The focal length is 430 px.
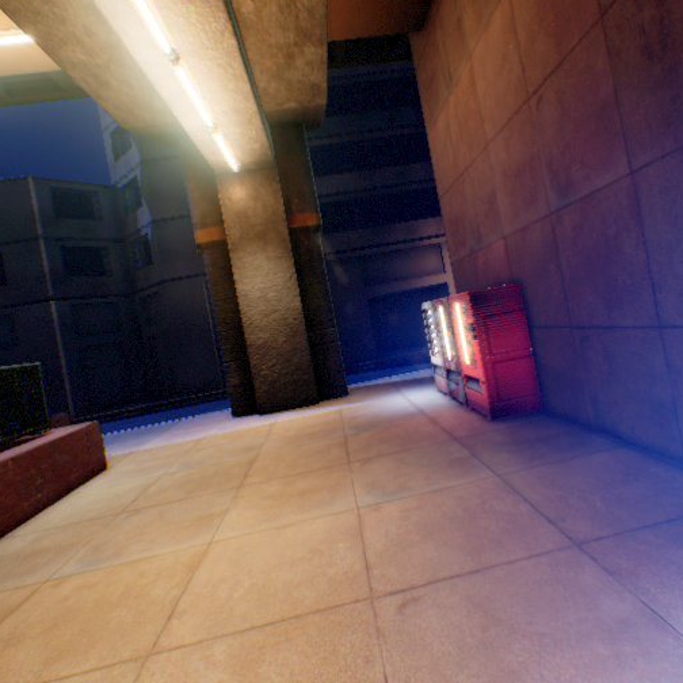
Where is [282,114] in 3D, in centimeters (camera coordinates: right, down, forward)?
(-135, -533, 996)

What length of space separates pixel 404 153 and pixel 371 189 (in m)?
2.97

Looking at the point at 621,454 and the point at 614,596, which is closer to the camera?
the point at 614,596

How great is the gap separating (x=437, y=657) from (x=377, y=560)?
1.11 meters

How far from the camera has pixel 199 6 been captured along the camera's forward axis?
541 cm

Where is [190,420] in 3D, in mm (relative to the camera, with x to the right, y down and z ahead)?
(-4144, 2156, 12615)

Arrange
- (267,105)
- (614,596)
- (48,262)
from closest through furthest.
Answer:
(614,596), (267,105), (48,262)

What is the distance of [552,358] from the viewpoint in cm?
603

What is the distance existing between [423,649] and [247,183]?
10.6m

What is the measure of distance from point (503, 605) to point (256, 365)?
9002 mm

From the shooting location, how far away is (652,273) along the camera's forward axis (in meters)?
3.82

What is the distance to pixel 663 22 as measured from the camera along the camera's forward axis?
3132 mm

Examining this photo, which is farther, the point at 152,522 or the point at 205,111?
the point at 205,111

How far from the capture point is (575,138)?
451cm

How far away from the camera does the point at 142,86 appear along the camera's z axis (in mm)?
7944

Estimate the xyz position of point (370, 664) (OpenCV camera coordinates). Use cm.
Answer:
(17, 178, 252)

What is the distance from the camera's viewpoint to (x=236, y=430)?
994 cm

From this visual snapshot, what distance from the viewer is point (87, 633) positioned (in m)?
3.48

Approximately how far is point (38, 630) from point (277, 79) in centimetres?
872

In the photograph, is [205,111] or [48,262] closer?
[205,111]

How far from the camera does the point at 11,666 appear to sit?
330 centimetres

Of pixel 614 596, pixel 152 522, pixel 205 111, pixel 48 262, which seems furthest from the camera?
pixel 48 262

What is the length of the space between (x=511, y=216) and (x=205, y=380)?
1885cm
